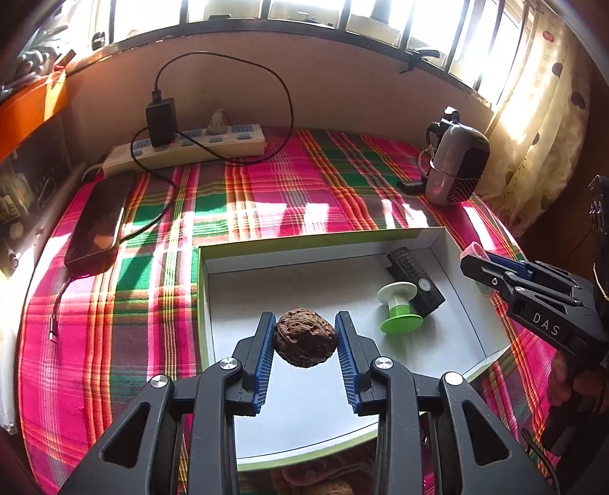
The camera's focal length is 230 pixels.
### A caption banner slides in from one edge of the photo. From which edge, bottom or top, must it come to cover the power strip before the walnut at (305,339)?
top

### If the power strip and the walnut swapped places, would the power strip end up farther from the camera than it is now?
no

